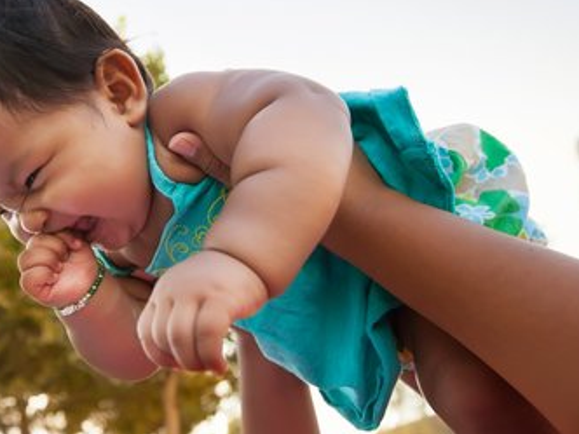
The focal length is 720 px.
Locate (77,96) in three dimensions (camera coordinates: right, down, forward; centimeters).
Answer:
(-44, -25, 144)

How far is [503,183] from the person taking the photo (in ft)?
5.47

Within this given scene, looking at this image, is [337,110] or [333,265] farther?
[333,265]

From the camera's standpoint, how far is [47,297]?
1.50 m

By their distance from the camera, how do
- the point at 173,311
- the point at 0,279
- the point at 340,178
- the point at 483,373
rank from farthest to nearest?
the point at 0,279 → the point at 483,373 → the point at 340,178 → the point at 173,311

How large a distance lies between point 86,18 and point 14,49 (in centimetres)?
24

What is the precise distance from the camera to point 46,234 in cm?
146

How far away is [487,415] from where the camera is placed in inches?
55.4

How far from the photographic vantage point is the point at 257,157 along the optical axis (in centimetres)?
109

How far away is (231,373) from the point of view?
12992mm

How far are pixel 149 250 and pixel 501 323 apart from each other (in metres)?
0.86

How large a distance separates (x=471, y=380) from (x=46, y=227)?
2.91 feet

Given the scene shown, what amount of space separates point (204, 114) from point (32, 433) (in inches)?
722

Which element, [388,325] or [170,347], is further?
[388,325]

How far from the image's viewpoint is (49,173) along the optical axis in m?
1.37

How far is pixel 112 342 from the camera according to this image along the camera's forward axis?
1701mm

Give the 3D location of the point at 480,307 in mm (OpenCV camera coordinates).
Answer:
(278, 133, 1111)

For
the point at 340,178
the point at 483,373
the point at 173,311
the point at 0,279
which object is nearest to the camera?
the point at 173,311

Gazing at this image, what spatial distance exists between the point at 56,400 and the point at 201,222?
51.6ft

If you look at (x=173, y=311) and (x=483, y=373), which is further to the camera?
(x=483, y=373)

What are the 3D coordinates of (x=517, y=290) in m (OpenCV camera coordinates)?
(0.32, 0.10, 1.08)

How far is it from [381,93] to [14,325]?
1552 centimetres

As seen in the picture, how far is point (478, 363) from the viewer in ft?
4.68
